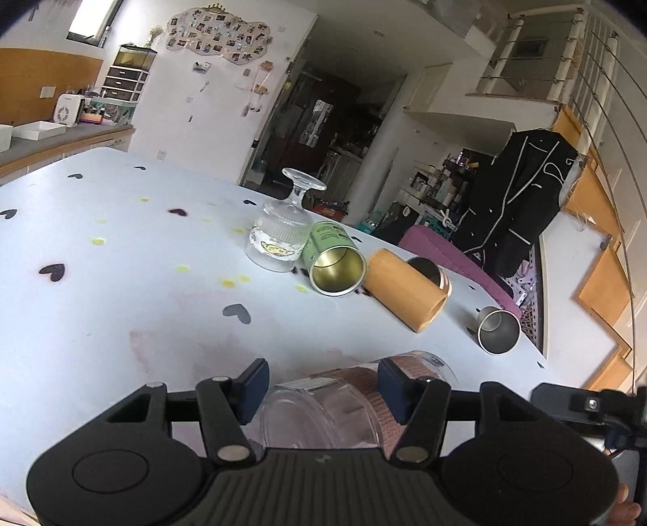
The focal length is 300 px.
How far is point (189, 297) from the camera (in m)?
0.267
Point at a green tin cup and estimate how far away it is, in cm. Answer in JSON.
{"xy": [335, 264], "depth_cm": 39.6}
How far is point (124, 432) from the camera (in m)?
0.059
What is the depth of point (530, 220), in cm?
89.7
